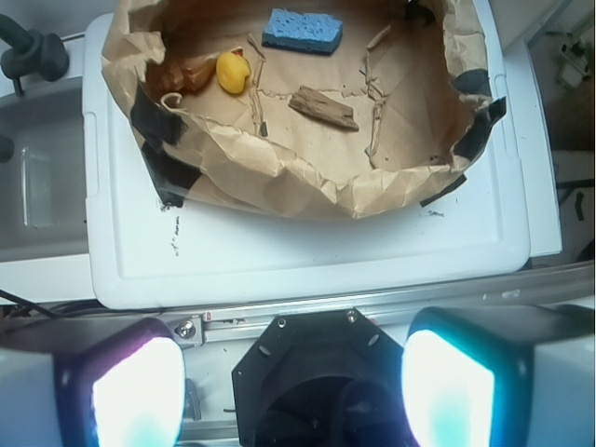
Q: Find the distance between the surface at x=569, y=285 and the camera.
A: 267 millimeters
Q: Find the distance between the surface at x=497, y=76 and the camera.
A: 279 millimeters
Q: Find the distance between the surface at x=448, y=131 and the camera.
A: 268 millimeters
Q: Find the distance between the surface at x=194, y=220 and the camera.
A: 283 millimeters
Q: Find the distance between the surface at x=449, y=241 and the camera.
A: 275 millimeters
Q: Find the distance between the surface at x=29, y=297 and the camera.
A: 287 millimeters
